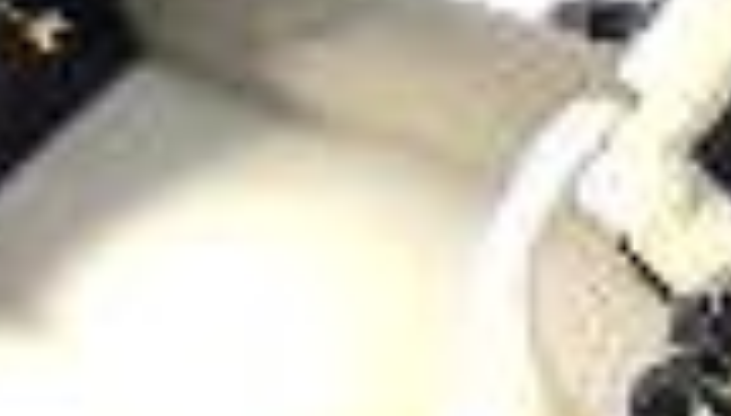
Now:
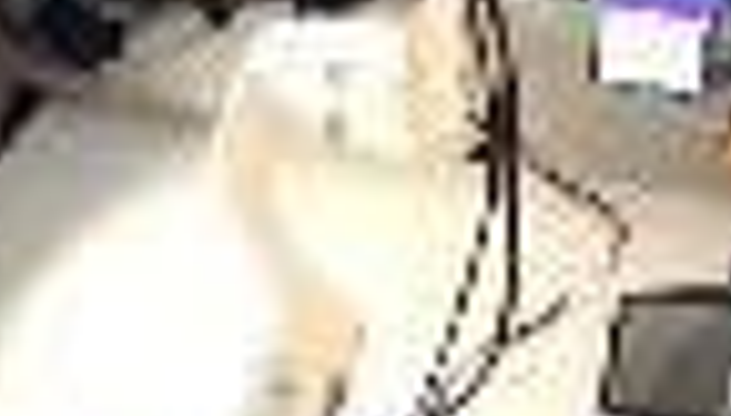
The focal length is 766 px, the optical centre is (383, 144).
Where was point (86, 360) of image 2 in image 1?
[141, 322]
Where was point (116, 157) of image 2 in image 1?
[207, 130]
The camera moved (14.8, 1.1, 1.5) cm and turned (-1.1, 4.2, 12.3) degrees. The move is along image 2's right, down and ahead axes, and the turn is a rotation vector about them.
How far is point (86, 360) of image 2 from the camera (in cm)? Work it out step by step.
In image 1: (141, 322)
Lens distortion: too large to triangulate
Estimated depth ≈ 250.2 cm
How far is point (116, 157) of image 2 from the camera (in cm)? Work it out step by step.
In image 1: (207, 130)
Lens distortion: too large to triangulate
Estimated depth ≈ 330.1 cm
